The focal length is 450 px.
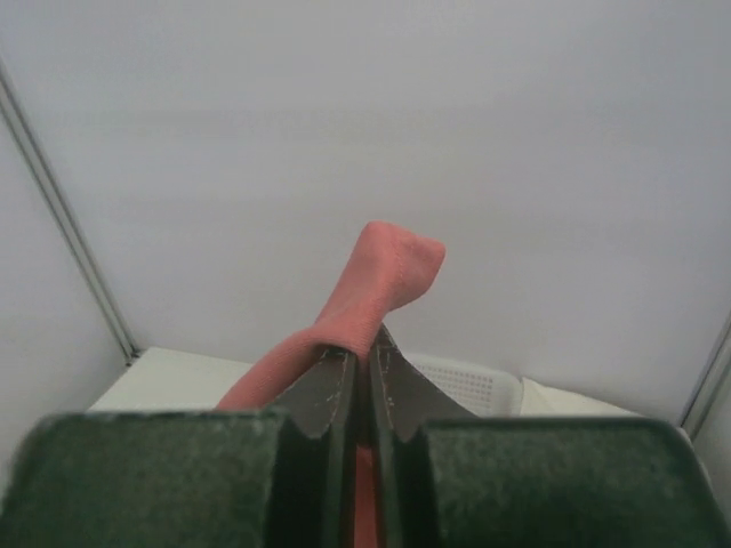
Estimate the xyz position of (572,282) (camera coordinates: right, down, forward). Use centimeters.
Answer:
(31.9, 0.4, 68.8)

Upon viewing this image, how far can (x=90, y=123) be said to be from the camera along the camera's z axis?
768 millimetres

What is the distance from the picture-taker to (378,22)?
1.830ft

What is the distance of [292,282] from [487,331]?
1.214 ft

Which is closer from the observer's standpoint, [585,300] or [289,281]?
[585,300]

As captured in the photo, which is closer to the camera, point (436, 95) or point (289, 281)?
point (436, 95)

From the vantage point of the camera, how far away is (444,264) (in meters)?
0.736

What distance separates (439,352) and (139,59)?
27.49 inches

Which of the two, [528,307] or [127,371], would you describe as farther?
[127,371]

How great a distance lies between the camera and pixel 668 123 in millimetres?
535

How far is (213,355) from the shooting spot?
1.053m

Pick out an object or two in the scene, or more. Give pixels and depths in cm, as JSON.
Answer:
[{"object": "shirt", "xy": [383, 280], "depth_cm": 13.5}]

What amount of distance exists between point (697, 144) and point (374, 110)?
1.342 feet

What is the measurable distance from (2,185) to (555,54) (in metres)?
0.934

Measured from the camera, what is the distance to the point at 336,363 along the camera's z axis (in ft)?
0.345

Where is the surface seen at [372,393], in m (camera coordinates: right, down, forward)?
(0.001, 0.023, 0.089)

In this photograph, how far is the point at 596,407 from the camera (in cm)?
76.5

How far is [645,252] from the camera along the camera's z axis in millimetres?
631
